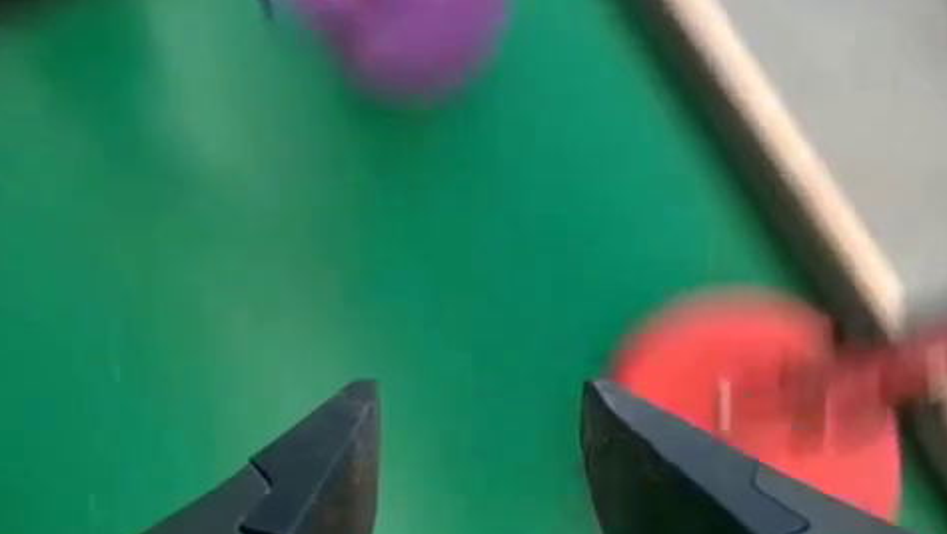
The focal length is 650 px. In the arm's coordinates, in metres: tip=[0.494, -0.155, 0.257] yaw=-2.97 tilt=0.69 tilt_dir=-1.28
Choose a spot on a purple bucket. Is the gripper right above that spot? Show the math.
Purple bucket: at (410, 39)
Where the gripper would land: (503, 490)
Gap right in the picture ≈ -0.036 m
Gap up in the picture ≈ 0.200 m
Picture right, in the arm's axes = (cos(yaw), sin(yaw)) = (cos(-2.97), sin(-2.97)) = (-0.985, -0.171)
Picture up, in the arm's axes = (-sin(yaw), cos(yaw)) = (0.171, -0.985)
Move = gap right × picture right + gap up × picture up = -0.036 × (-0.985, -0.171) + 0.200 × (0.171, -0.985) = (0.070, -0.191) m
Target = tip + move = (0.494, -0.155) + (0.070, -0.191) = (0.564, -0.346) m
Distance to move = √(0.070² + (-0.191)²) = 0.203 m
Lined up (within 0.02 m)? 0.203 ≥ 0.02, so no
